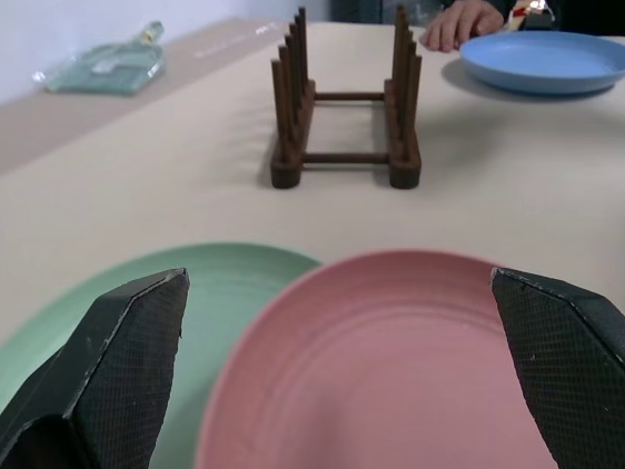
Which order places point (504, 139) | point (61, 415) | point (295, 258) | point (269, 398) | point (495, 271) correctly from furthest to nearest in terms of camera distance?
point (504, 139) > point (295, 258) > point (269, 398) > point (495, 271) > point (61, 415)

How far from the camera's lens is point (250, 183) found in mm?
355

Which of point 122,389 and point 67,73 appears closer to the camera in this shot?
point 122,389

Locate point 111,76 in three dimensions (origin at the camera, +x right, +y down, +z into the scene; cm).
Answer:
(-27.0, -21.3, 58.4)

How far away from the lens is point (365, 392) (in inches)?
7.52

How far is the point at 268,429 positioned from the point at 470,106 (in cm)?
41.1

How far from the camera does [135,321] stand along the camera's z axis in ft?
0.24

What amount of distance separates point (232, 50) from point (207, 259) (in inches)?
21.59

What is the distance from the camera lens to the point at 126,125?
1.566 feet

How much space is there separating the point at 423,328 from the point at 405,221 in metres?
0.11

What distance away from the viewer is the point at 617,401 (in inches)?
2.48

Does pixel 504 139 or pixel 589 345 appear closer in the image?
pixel 589 345

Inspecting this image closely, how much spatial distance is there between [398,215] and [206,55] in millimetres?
523

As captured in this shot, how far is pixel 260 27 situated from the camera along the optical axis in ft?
2.70

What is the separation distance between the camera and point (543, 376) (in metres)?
0.08

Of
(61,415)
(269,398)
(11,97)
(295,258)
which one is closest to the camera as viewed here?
(61,415)

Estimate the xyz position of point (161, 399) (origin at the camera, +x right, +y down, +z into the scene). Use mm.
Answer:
(-29, 32, 82)

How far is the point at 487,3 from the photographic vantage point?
25.48 inches

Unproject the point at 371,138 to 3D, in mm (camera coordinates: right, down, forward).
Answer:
(55, -89, 410)

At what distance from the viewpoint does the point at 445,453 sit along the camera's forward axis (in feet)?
0.56

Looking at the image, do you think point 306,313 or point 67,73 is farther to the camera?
point 67,73

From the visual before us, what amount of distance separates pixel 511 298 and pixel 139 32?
79.6 centimetres

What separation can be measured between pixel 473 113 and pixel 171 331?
0.43m
